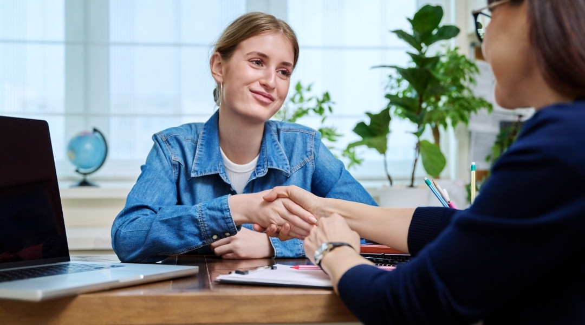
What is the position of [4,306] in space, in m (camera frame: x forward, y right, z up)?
(0.74, -0.40, -0.20)

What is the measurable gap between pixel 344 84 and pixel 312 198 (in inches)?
72.0

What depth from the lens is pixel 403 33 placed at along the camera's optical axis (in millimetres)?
2219

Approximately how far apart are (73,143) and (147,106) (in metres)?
0.45

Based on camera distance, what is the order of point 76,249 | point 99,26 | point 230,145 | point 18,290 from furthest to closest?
1. point 99,26
2. point 76,249
3. point 230,145
4. point 18,290

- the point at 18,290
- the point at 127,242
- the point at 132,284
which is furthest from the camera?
the point at 127,242

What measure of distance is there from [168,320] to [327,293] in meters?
0.23

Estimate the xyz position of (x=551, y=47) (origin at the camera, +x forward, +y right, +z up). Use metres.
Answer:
(0.65, 0.31, 0.14)

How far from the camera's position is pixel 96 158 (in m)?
2.59

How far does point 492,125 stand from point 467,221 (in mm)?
2325

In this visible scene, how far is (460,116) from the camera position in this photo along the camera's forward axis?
2.41 metres

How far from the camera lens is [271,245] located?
4.26 feet

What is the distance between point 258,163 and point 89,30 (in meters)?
1.70

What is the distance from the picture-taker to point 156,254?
1188 mm

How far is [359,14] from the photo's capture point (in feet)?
9.62

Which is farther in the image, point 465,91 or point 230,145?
point 465,91

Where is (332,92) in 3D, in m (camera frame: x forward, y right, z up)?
(2.93, 0.22, 0.38)

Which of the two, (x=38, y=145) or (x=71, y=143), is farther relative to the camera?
(x=71, y=143)

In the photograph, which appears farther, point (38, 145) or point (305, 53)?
point (305, 53)

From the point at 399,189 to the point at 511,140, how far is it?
834mm

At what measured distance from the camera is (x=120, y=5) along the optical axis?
2779 millimetres

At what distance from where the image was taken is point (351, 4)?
9.55ft

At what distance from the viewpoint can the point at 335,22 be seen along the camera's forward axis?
2914mm
